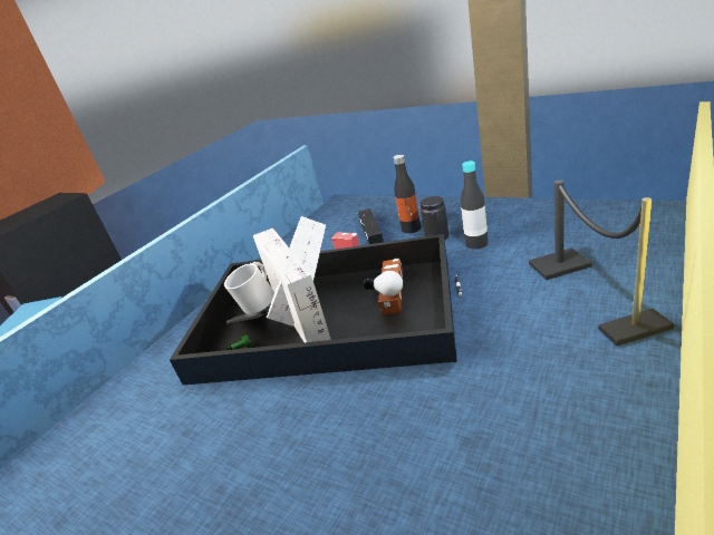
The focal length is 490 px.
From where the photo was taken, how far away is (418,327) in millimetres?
1073

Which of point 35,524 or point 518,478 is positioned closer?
point 518,478

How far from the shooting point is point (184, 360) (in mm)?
1039

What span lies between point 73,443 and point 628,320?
113.1cm

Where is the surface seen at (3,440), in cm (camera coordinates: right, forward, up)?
(-75.7, 104.7, -37.2)

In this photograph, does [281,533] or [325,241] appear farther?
[325,241]

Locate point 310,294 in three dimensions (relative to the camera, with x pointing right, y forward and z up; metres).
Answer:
(-0.097, 1.026, -0.058)

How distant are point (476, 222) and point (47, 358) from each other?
3.529 ft

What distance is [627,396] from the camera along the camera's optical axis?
807 mm

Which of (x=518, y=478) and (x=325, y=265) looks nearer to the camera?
(x=518, y=478)

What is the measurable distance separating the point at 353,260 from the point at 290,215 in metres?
0.550

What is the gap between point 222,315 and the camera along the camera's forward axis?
1.271m

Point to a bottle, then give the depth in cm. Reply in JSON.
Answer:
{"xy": [405, 197], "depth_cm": 140.8}

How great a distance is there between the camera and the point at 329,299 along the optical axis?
1.246 metres

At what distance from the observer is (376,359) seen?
979mm

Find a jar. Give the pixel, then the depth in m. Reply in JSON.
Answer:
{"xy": [434, 216], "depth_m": 1.335}

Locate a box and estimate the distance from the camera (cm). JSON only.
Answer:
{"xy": [295, 287], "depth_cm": 100.4}

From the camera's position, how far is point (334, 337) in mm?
1107

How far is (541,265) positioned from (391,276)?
1.198ft

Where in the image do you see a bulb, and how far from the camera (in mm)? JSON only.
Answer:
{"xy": [385, 283], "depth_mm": 1090}

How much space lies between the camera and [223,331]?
1.223m
